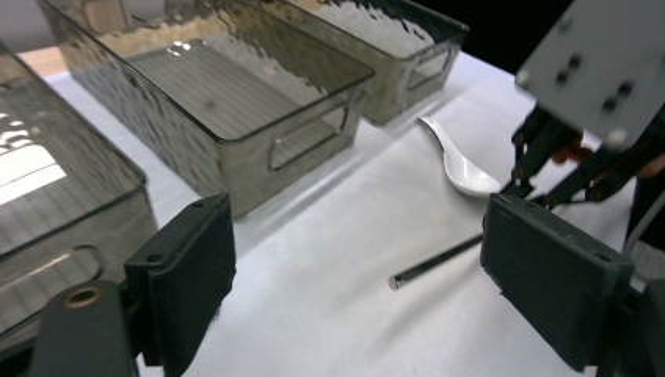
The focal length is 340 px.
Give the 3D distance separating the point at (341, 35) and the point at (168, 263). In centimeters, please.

Straight line: 31.4 cm.

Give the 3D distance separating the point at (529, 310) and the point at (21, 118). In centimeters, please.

Straight line: 37.1 cm.

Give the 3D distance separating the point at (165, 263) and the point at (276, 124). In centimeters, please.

Straight line: 15.8 cm.

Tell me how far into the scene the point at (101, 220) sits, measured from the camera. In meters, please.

The depth is 0.152 m.

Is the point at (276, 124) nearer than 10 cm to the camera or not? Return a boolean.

False

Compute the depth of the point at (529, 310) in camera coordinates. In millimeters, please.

81 mm from the camera.

